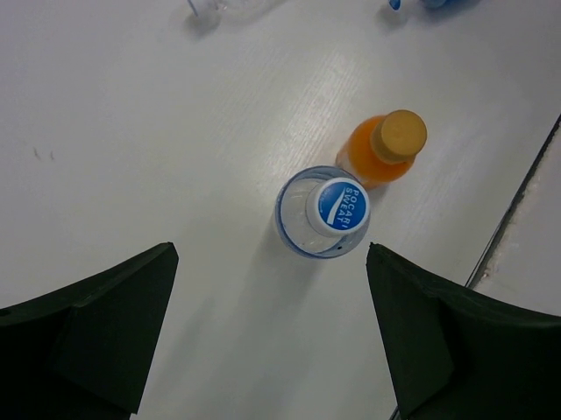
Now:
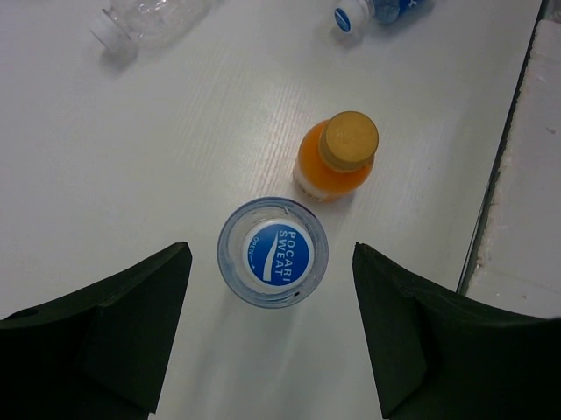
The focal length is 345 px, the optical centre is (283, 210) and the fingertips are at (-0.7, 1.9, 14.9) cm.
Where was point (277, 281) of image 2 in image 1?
[337, 225]
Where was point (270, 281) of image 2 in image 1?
[332, 223]
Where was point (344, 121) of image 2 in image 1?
[401, 118]
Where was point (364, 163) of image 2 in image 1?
[407, 158]
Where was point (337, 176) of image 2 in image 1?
[381, 165]
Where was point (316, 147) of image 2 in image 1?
[368, 135]
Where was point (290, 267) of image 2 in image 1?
[349, 217]
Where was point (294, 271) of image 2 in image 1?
[352, 221]
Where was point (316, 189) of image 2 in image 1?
[358, 174]
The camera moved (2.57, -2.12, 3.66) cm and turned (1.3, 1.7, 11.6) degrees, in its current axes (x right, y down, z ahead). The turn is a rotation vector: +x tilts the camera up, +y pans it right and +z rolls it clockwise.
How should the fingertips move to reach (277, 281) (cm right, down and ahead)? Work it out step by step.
In image 1: (337, 225)
Lens distortion: small
With the camera's turn undone = (337, 225) rotated by (-1.3, -1.7, -11.6) degrees = (329, 223)
Parallax in y = 223 - 281 = -58 px
Pixels from centre = 223 - 210 = 13 px
Depth = (focal length * move down - pixels from centre * move ahead) / parallax = (345 * (-2.12) - 13 * 3.66) / (-58) = (-731.4 - 47.58) / (-58) = -778.98 / (-58) = 13.4 cm
Right of the camera = (x - centre x) * depth / focal length = (277 - 283) * 13.4 / 345 = -0.2 cm
Down from the camera = (y - centre y) * depth / focal length = (281 - 210) * 13.4 / 345 = 2.8 cm
From the fingertips = (right, down, depth) - fingertips = (-0.2, 2.8, 13.4) - (-0.7, 1.9, 14.9) = (0.5, 0.9, -1.5) cm
Between the fingers? yes
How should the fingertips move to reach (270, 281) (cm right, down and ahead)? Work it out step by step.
In image 1: (332, 223)
Lens distortion: small
With the camera's turn undone = (332, 223) rotated by (-1.3, -1.7, -11.6) degrees = (324, 222)
Parallax in y = 222 - 281 = -59 px
Pixels from centre = 222 - 210 = 12 px
Depth = (focal length * move down - pixels from centre * move ahead) / parallax = (345 * (-2.12) - 12 * 3.66) / (-59) = (-731.4 - 43.92) / (-59) = -775.32 / (-59) = 13.1 cm
Right of the camera = (x - centre x) * depth / focal length = (270 - 283) * 13.1 / 345 = -0.5 cm
Down from the camera = (y - centre y) * depth / focal length = (281 - 210) * 13.1 / 345 = 2.7 cm
From the fingertips = (right, down, depth) - fingertips = (-0.5, 2.7, 13.1) - (-0.7, 1.9, 14.9) = (0.2, 0.8, -1.8) cm
Between the fingers? yes
